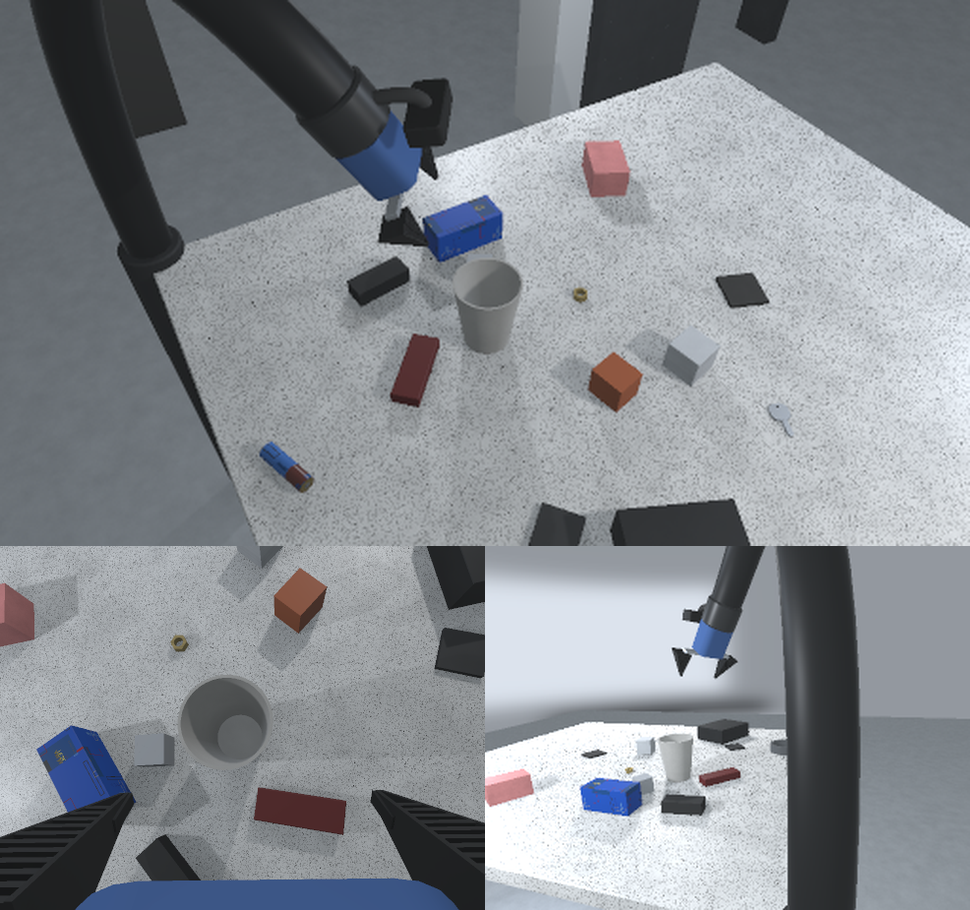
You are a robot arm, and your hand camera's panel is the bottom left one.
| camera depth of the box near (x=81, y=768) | 0.342 m |
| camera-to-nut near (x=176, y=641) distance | 0.406 m |
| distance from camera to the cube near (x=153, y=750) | 0.352 m |
